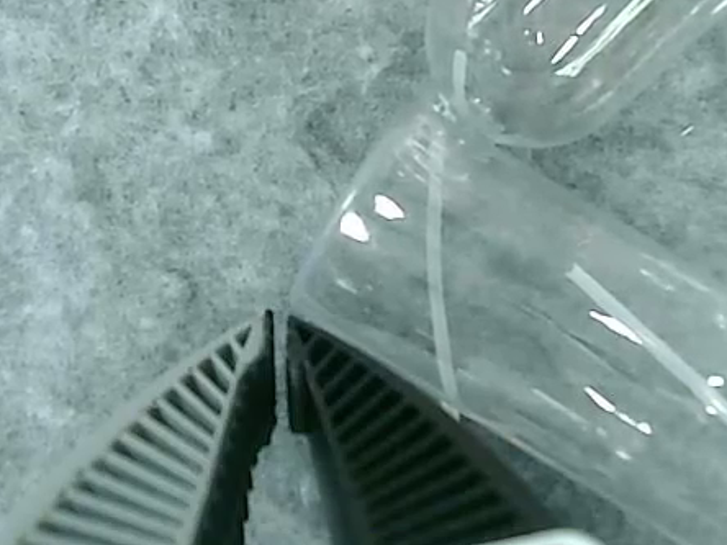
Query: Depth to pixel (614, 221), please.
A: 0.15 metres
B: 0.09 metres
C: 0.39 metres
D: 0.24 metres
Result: A
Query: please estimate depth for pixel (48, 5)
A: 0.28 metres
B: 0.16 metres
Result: B
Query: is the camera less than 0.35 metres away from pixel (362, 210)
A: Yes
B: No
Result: A
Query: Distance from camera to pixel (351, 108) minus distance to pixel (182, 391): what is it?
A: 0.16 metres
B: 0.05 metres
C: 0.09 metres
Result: B
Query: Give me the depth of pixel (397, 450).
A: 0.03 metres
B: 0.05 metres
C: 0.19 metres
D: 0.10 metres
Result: D
